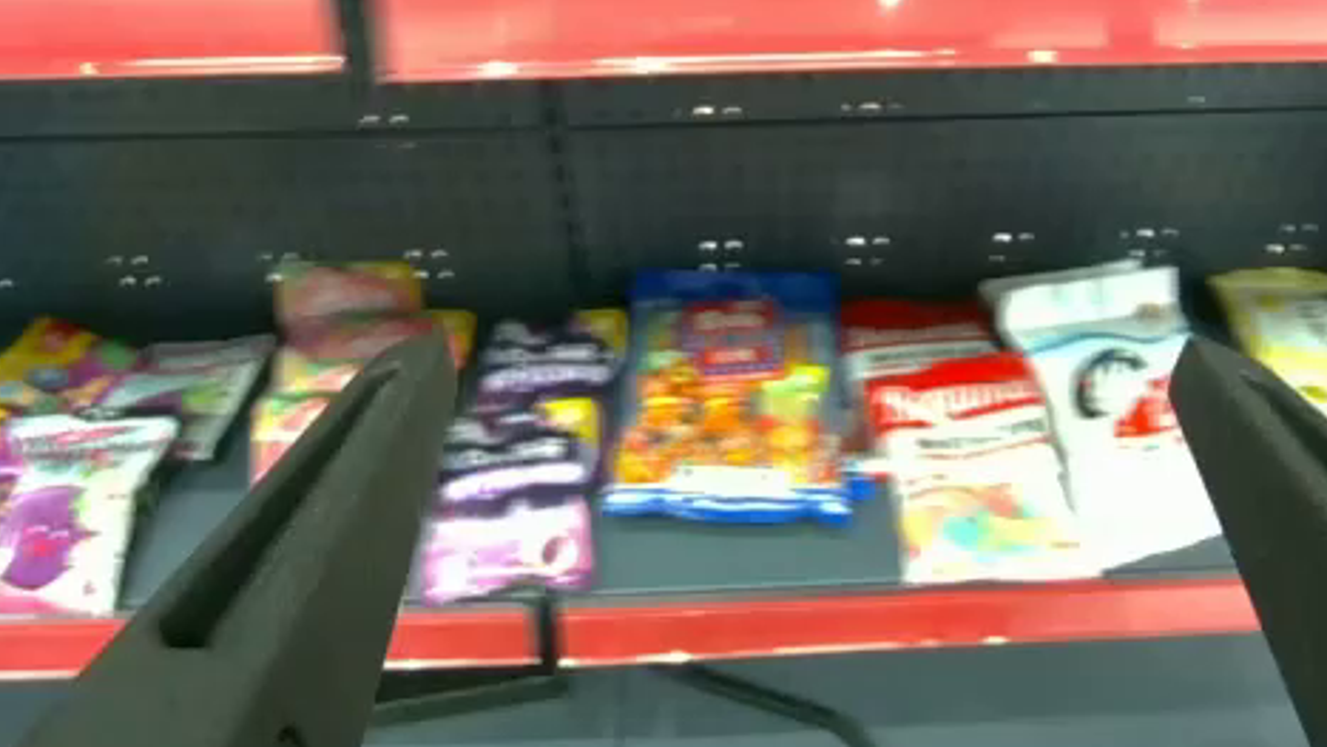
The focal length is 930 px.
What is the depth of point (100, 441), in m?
0.663
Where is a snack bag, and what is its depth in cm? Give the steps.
Location: (728, 447)
Edges: (626, 396), (828, 396)
Span in the image = 828 - 626 = 202 px
Physical span: about 14.6 cm
Depth = focal length * physical span / span in the image = 930 * 14.6 / 202 = 67.2 cm
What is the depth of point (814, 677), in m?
0.979
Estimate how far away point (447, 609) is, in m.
0.590
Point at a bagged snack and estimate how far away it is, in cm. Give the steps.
Location: (46, 566)
Edges: (29, 611), (95, 421)
Span in the image = sqrt((95 - 29)^2 + (611 - 421)^2) = 201 px
Physical span: about 14.3 cm
Depth = focal length * physical span / span in the image = 930 * 14.3 / 201 = 66.2 cm
